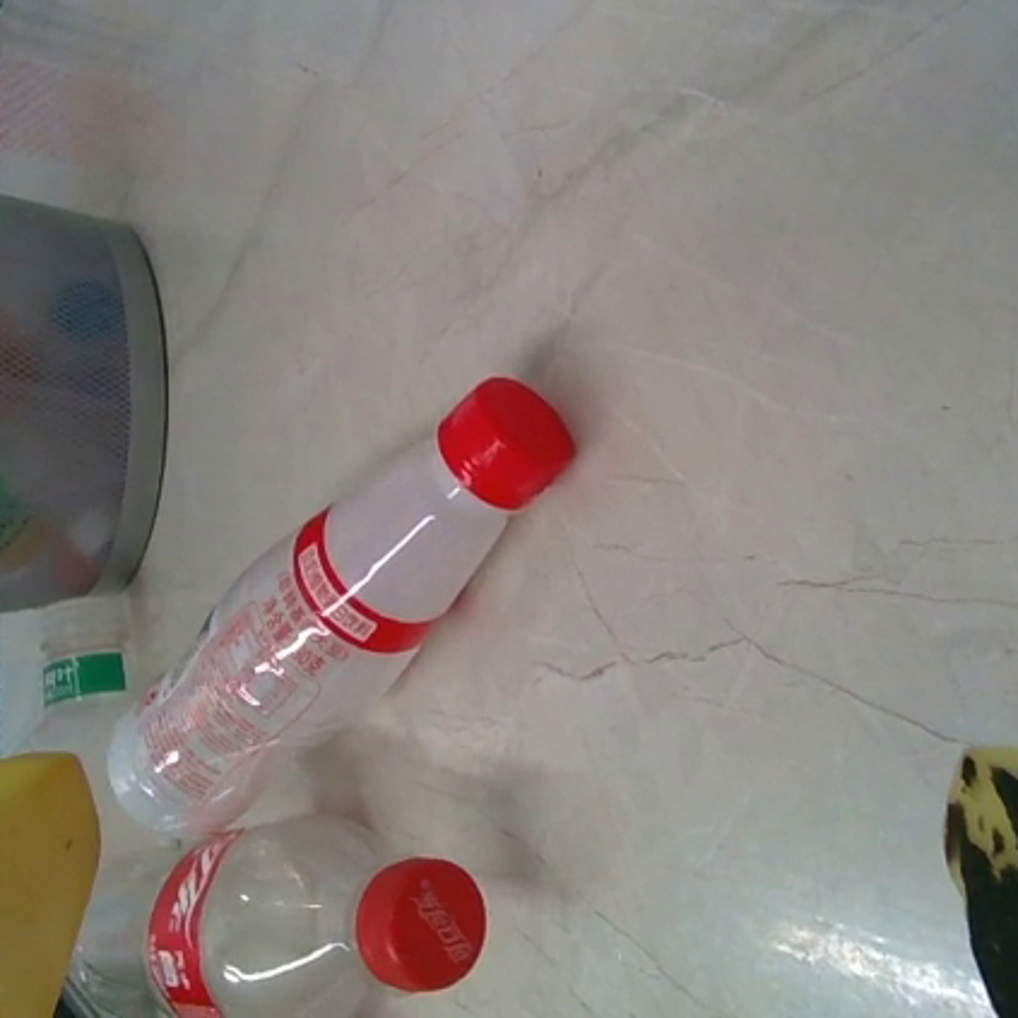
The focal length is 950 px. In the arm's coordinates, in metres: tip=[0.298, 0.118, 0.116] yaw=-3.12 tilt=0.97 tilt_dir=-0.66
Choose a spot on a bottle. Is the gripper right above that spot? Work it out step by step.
Bottle: pixel (326, 619)
Where the gripper would land: (983, 678)
Gap right in the picture ≈ -0.154 m
Gap up in the picture ≈ 0.003 m
Picture right, in the arm's axes = (cos(yaw), sin(yaw)) = (cos(-3.12), sin(-3.12)) = (-1.000, -0.022)
Picture up, in the arm's axes = (-sin(yaw), cos(yaw)) = (0.022, -1.000)
Move = gap right × picture right + gap up × picture up = -0.154 × (-1.000, -0.022) + 0.003 × (0.022, -1.000) = (0.154, 0.000) m
Target = tip + move = (0.298, 0.118) + (0.154, 0.000) = (0.452, 0.118) m
Distance to move = √(0.154² + 0.000²) = 0.154 m
Lined up (within 0.02 m)? 0.154 ≥ 0.02, so no
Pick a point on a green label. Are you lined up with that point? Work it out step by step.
Green label: pixel (85, 675)
Where the gripper would land: (983, 678)
Gap right in the picture ≈ -0.398 m
Gap up in the picture ≈ -0.038 m
Picture right, in the arm's axes = (cos(yaw), sin(yaw)) = (cos(-3.12), sin(-3.12)) = (-1.000, -0.022)
Picture up, in the arm's axes = (-sin(yaw), cos(yaw)) = (0.022, -1.000)
Move = gap right × picture right + gap up × picture up = -0.398 × (-1.000, -0.022) + (-0.038) × (0.022, -1.000) = (0.397, 0.047) m
Target = tip + move = (0.298, 0.118) + (0.397, 0.047) = (0.695, 0.165) m
Distance to move = √(0.397² + 0.047²) = 0.400 m
Lined up (within 0.02 m)? 0.400 ≥ 0.02, so no
